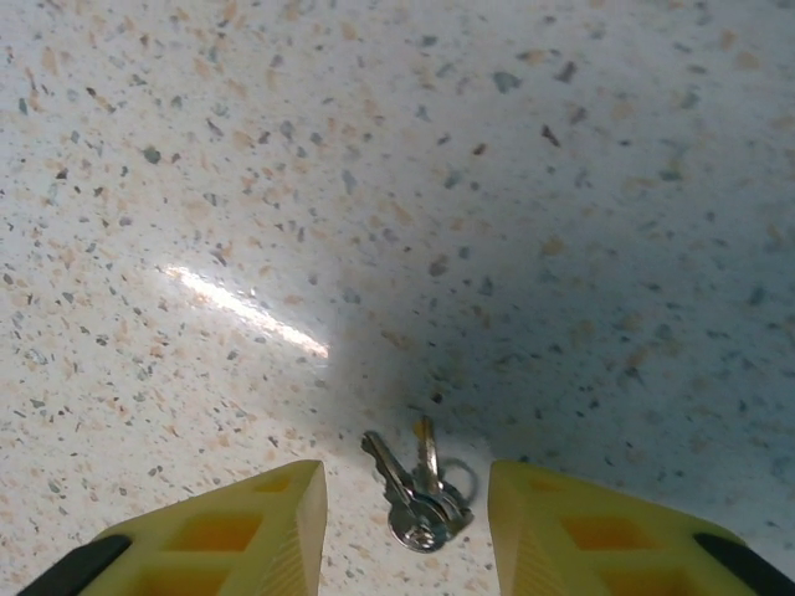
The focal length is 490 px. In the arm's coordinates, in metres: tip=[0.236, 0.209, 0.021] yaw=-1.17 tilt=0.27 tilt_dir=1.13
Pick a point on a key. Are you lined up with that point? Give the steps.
Key: pixel (420, 492)
Going straight down, the gripper lands at: (416, 448)
Gap right in the picture ≈ 0.001 m
Gap up in the picture ≈ -0.010 m
Picture right, in the arm's axes = (cos(yaw), sin(yaw)) = (cos(-1.17), sin(-1.17)) = (0.390, -0.921)
Picture up, in the arm's axes = (-sin(yaw), cos(yaw)) = (0.921, 0.390)
Move = gap right × picture right + gap up × picture up = 0.001 × (0.390, -0.921) + (-0.010) × (0.921, 0.390) = (-0.009, -0.005) m
New position = tip + move = (0.236, 0.209) + (-0.009, -0.005) = (0.227, 0.204) m
Distance to move = √((-0.009)² + (-0.005)²) = 0.010 m
Lined up (within 0.02 m)? 0.010 < 0.02, so yes
